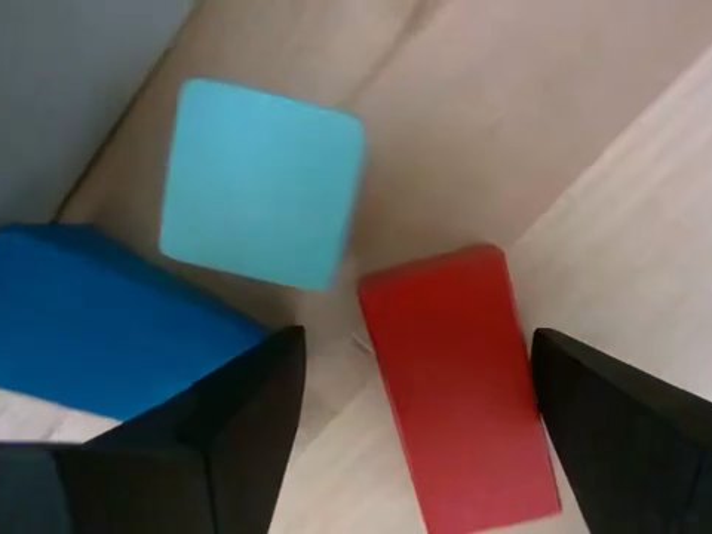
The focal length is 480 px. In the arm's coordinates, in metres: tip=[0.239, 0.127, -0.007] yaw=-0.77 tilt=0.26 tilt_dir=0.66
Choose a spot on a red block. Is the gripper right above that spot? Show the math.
Red block: pixel (456, 383)
Spot straight below the gripper: (415, 354)
Offset right in the picture ≈ 0.007 m
Offset up in the picture ≈ -0.004 m
Picture right, in the arm's axes = (cos(yaw), sin(yaw)) = (cos(-0.77), sin(-0.77)) = (0.718, -0.696)
Picture up, in the arm's axes = (-sin(yaw), cos(yaw)) = (0.696, 0.718)
Move = offset right × picture right + offset up × picture up = 0.007 × (0.718, -0.696) + (-0.004) × (0.696, 0.718) = (0.002, -0.008) m
Goal = tip + move = (0.239, 0.127) + (0.002, -0.008) = (0.241, 0.119) m
Distance to move = √(0.002² + (-0.008)²) = 0.008 m
Lined up (within 0.02 m)? 0.008 < 0.02, so yes
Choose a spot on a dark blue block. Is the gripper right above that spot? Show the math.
Dark blue block: pixel (77, 322)
Spot straight below the gripper: (415, 354)
Offset right in the picture ≈ -0.068 m
Offset up in the picture ≈ 0.010 m
Picture right, in the arm's axes = (cos(yaw), sin(yaw)) = (cos(-0.77), sin(-0.77)) = (0.718, -0.696)
Picture up, in the arm's axes = (-sin(yaw), cos(yaw)) = (0.696, 0.718)
Move = offset right × picture right + offset up × picture up = -0.068 × (0.718, -0.696) + 0.010 × (0.696, 0.718) = (-0.042, 0.055) m
Goal = tip + move = (0.239, 0.127) + (-0.042, 0.055) = (0.197, 0.182) m
Distance to move = √((-0.042)² + 0.055²) = 0.069 m
Lined up (within 0.02 m)? 0.069 ≥ 0.02, so no
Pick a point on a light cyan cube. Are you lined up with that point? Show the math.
Light cyan cube: pixel (263, 180)
Spot straight below the gripper: (415, 354)
Offset right in the picture ≈ -0.028 m
Offset up in the picture ≈ 0.037 m
Picture right, in the arm's axes = (cos(yaw), sin(yaw)) = (cos(-0.77), sin(-0.77)) = (0.718, -0.696)
Picture up, in the arm's axes = (-sin(yaw), cos(yaw)) = (0.696, 0.718)
Move = offset right × picture right + offset up × picture up = -0.028 × (0.718, -0.696) + 0.037 × (0.696, 0.718) = (0.006, 0.046) m
Goal = tip + move = (0.239, 0.127) + (0.006, 0.046) = (0.245, 0.173) m
Distance to move = √(0.006² + 0.046²) = 0.046 m
Lined up (within 0.02 m)? 0.046 ≥ 0.02, so no
